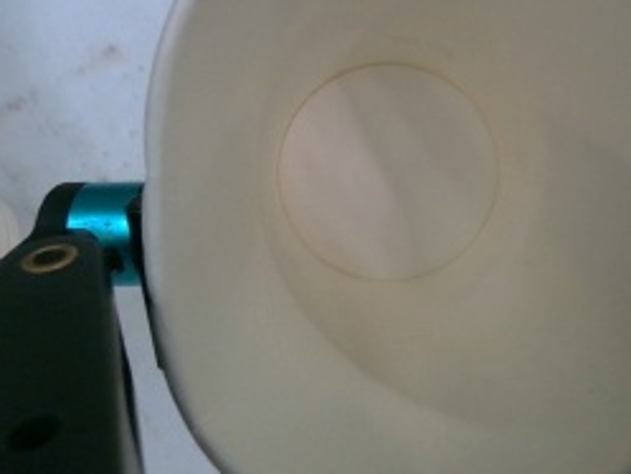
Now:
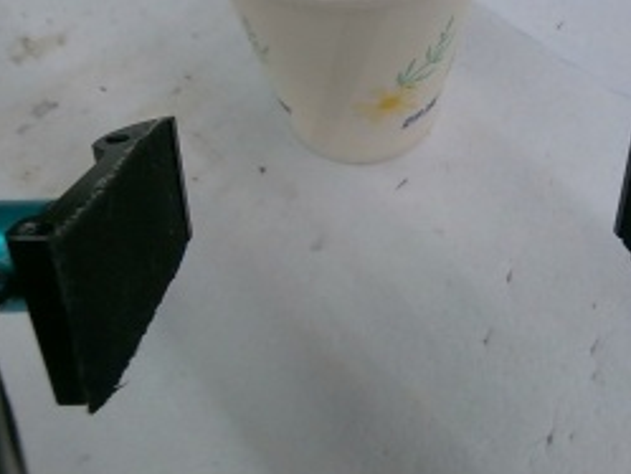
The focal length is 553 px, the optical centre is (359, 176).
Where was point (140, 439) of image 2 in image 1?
out of view
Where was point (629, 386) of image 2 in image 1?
out of view
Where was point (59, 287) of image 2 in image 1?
on the gripper
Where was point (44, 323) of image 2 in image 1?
on the gripper
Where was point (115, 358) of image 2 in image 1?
on the gripper
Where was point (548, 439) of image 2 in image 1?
out of view
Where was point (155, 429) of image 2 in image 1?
out of view
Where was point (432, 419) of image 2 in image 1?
out of view
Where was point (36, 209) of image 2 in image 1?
on the gripper
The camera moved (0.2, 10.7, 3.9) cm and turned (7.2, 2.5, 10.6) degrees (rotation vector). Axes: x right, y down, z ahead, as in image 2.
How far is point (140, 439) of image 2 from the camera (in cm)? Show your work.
In image 1: out of view, so can't triangulate
Depth ≈ 14.0 cm
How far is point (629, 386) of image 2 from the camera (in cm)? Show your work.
In image 1: out of view, so can't triangulate
Depth ≈ 14.3 cm
